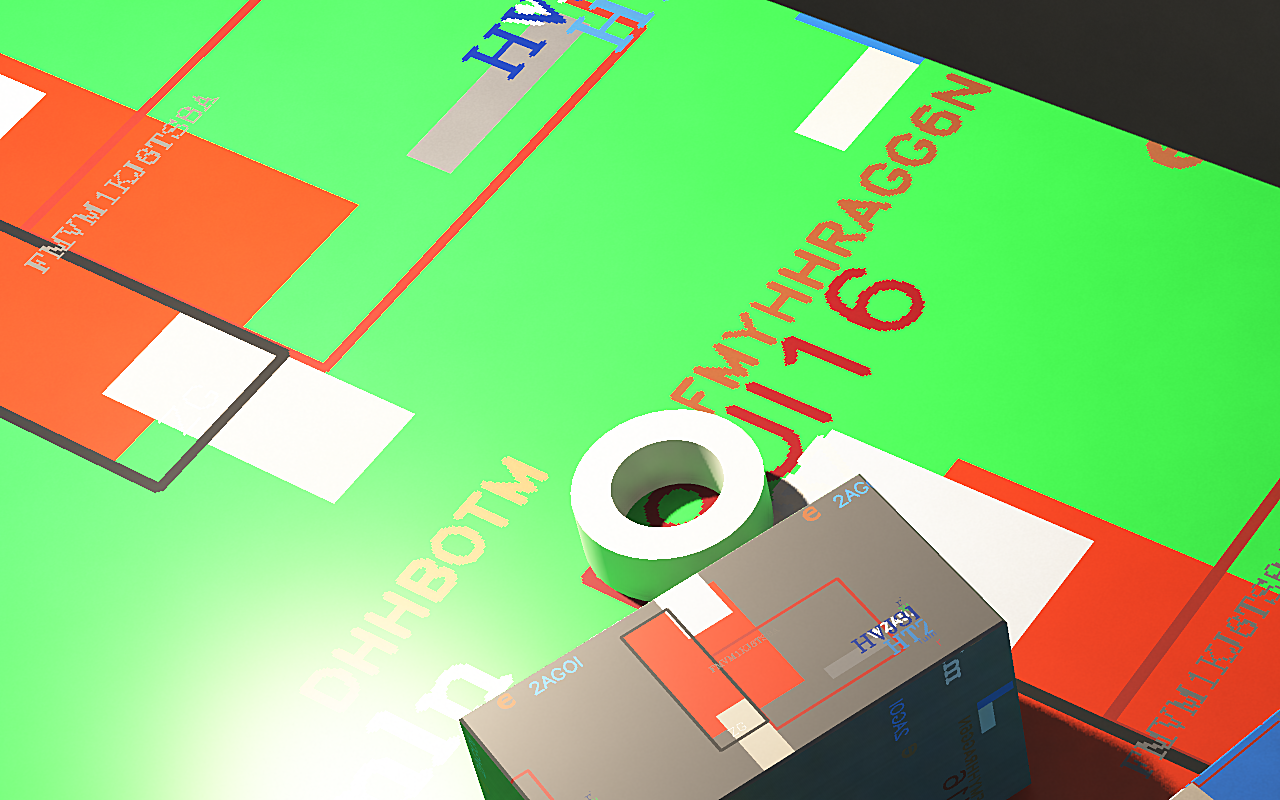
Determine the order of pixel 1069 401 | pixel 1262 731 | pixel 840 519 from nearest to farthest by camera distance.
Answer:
1. pixel 1262 731
2. pixel 840 519
3. pixel 1069 401

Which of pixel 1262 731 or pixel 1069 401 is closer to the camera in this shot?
pixel 1262 731

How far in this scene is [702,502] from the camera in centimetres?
112.1

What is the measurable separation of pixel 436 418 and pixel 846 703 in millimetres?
223

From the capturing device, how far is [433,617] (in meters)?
1.11

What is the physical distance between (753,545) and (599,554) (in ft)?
0.30

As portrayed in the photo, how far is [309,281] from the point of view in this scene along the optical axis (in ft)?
3.95

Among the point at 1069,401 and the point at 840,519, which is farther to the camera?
the point at 1069,401

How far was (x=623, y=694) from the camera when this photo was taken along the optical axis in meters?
0.99

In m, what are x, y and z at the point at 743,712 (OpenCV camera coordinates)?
(0.026, 0.077, 0.981)

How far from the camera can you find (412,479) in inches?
45.06

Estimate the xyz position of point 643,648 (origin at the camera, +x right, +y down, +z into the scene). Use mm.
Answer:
(1, 63, 999)

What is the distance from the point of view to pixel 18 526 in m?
1.16

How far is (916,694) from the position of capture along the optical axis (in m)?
0.98

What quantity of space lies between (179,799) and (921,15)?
78.2cm

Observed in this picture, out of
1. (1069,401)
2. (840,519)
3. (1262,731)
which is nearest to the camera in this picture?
(1262,731)

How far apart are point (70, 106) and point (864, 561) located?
385mm

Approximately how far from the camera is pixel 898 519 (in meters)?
1.01

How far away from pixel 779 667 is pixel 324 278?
0.27m

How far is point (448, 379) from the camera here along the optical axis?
116.9cm

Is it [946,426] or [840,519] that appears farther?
[946,426]

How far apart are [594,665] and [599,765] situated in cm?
3.1

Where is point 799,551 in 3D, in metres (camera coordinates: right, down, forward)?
(0.041, 0.039, 1.012)
